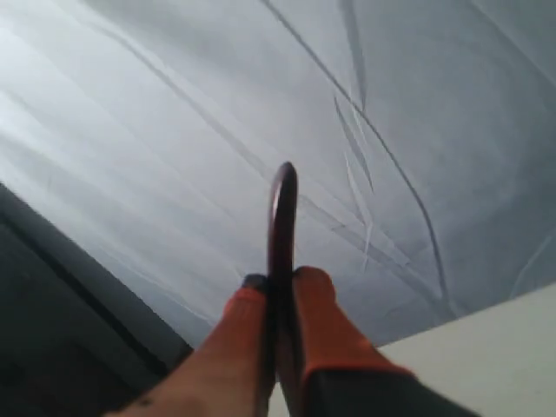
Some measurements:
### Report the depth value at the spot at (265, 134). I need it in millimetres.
518 mm

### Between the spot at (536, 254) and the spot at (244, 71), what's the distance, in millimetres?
385 mm

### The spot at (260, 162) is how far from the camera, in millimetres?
547 mm

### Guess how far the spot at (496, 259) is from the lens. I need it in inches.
20.0 in

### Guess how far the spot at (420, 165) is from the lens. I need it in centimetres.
47.4 cm

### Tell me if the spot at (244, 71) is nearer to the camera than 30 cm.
no

